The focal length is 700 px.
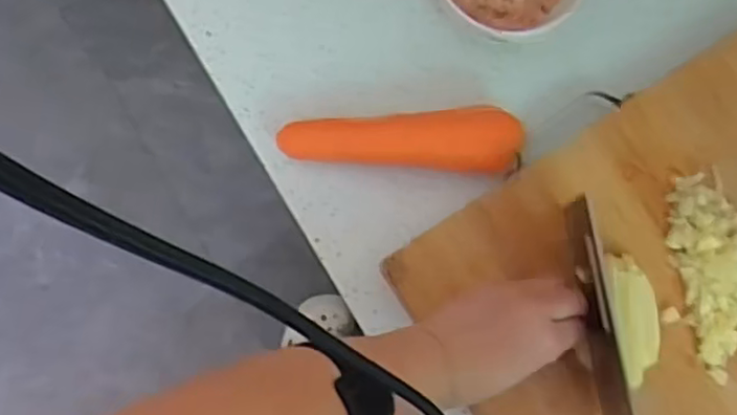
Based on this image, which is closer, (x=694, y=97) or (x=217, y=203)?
(x=694, y=97)

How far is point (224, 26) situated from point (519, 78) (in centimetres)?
23.8

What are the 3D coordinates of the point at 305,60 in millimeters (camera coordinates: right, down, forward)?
(-50, -117, 553)

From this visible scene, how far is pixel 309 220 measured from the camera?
1.763ft

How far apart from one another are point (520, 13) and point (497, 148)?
11.1cm

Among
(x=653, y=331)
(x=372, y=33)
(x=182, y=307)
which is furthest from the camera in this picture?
(x=182, y=307)

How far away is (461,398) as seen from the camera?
0.440 metres

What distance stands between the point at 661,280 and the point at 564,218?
89 mm

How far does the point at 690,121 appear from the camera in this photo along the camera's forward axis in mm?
532

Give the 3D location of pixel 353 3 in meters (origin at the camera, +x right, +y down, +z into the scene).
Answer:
(-0.012, -0.162, 0.555)

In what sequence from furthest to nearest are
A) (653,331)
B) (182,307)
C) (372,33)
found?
1. (182,307)
2. (372,33)
3. (653,331)

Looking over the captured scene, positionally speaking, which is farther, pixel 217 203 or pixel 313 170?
pixel 217 203

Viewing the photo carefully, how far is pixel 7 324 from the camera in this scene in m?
1.218

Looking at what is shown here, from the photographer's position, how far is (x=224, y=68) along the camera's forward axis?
54.6 centimetres

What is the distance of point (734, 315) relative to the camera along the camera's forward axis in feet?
1.647

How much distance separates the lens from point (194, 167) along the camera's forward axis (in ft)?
4.040

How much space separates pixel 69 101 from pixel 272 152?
93.9 centimetres

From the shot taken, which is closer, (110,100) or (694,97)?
(694,97)

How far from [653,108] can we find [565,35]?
0.092m

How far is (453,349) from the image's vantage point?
1.460 feet

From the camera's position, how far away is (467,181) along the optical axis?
0.533 metres

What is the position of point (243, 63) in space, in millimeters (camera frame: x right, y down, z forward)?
(-98, -113, 549)

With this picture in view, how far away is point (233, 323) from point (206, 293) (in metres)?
0.075
